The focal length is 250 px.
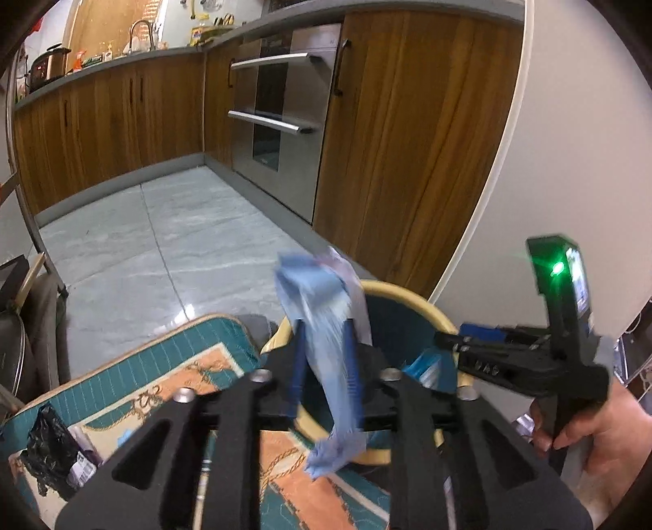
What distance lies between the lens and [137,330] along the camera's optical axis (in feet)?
1.668

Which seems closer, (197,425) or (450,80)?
(197,425)

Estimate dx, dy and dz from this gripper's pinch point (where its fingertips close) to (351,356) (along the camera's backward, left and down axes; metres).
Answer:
(0.033, -0.012, 0.001)

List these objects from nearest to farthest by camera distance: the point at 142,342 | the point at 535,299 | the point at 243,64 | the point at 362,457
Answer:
the point at 362,457 → the point at 535,299 → the point at 142,342 → the point at 243,64

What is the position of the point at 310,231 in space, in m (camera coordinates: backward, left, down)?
(-0.787, 0.040, -0.115)

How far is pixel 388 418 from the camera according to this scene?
0.067 metres

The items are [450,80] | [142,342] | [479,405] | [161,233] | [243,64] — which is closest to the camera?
[479,405]

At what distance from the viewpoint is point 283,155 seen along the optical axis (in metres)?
0.742

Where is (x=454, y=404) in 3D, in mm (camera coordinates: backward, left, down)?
(-67, -44, 46)

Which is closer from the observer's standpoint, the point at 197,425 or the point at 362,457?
the point at 197,425

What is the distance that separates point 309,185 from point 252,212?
391 millimetres

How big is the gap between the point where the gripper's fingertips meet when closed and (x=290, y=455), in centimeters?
17.5

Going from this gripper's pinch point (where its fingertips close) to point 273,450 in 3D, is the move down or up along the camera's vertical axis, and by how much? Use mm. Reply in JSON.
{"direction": "down", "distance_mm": 153}

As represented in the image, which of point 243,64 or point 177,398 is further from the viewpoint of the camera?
point 243,64

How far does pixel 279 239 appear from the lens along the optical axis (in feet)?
2.894

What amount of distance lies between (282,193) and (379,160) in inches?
16.54

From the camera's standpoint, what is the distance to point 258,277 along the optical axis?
0.723 metres

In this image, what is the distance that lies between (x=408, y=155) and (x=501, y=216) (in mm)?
245

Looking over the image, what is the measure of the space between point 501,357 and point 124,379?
15.23 inches

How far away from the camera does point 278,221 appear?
3.025 ft

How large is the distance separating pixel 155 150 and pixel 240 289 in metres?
1.117

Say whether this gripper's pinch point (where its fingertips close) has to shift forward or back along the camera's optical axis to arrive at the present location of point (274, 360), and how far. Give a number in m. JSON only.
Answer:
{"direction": "back", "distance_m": 0.038}

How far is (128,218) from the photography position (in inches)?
34.23

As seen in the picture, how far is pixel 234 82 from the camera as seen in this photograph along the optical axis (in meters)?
0.793

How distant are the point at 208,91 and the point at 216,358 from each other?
4.557ft

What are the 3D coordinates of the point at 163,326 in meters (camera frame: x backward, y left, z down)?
(-0.538, 0.409, 0.150)

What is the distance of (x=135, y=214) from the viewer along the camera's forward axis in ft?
2.948
